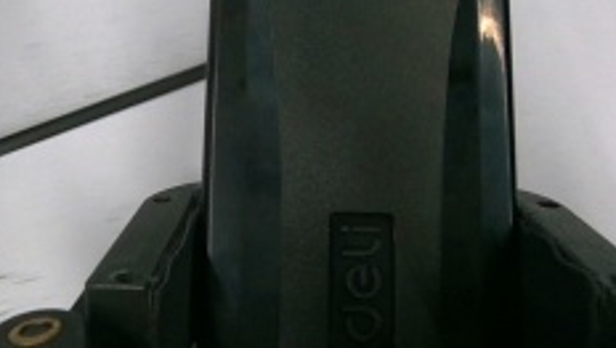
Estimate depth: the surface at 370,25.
The depth is 8.3 centimeters.
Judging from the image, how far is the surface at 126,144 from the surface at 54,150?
roughly 1.4 centimeters
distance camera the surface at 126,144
Around 11.5 centimeters.
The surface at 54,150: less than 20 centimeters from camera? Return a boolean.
True
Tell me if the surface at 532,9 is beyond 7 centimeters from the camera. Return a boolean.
True
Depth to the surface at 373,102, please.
Its depth is about 8.2 centimeters.
